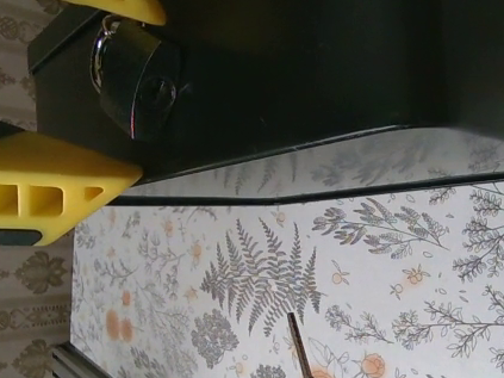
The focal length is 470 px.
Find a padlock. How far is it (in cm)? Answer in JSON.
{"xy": [137, 75], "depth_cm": 14.1}
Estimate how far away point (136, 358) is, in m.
0.550
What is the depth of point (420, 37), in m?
0.095
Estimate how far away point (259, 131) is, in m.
0.122
